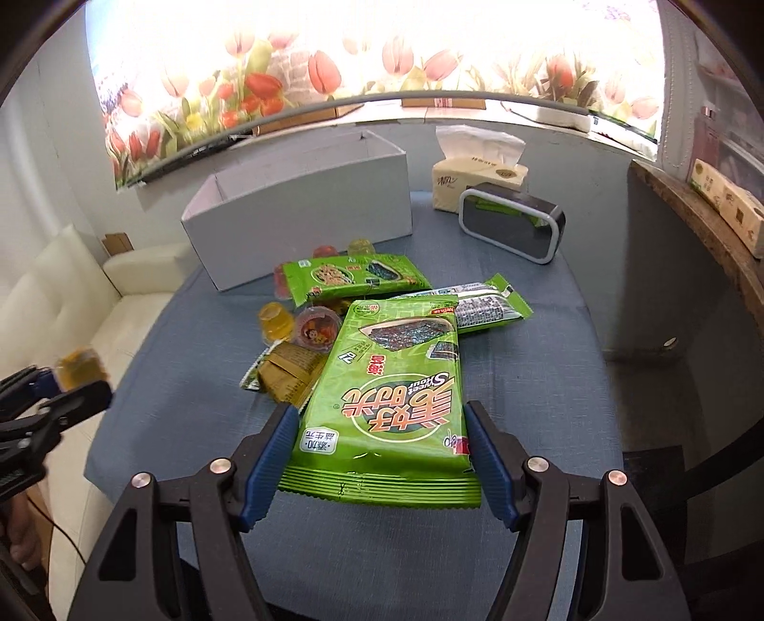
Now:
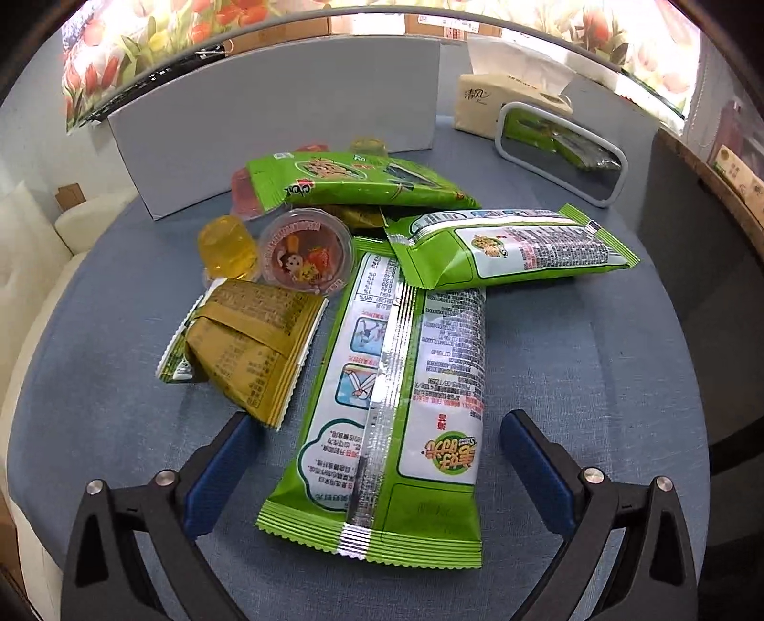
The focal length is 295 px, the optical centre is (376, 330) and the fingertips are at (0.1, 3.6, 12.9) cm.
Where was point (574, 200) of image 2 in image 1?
[517, 262]
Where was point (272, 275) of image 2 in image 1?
[302, 341]
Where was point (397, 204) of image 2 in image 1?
[371, 294]
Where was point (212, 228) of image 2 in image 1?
[267, 309]
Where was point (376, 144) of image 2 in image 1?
[364, 243]
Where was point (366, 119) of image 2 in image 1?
[359, 220]
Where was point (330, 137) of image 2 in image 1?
[335, 236]
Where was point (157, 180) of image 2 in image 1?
[222, 265]
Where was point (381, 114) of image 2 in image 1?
[369, 215]
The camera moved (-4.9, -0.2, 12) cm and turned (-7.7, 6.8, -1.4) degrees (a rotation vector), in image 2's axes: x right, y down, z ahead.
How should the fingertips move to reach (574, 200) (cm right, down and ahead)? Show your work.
Match in image 1: (517, 262)
Lens distortion: too large to triangulate
Depth ≈ 21.2 cm
Right of the camera ≈ 18.7 cm
Down from the camera ≈ -12.3 cm
Offset = (right, down, depth) - fingertips = (18.7, -12.3, 21.2) - (0.1, 3.6, 12.9) = (18.6, -15.9, 8.3) cm
Would the fingertips close on that exact spot? no
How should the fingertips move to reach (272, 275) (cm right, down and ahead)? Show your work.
Match in image 1: (302, 341)
Lens distortion: too large to triangulate
Depth ≈ 13.6 cm
Right of the camera ≈ -5.1 cm
Down from the camera ≈ -2.7 cm
Offset = (right, down, depth) - fingertips = (-5.1, -2.7, 13.6) - (0.1, 3.6, 12.9) = (-5.2, -6.3, 0.7) cm
Would the fingertips close on that exact spot? no
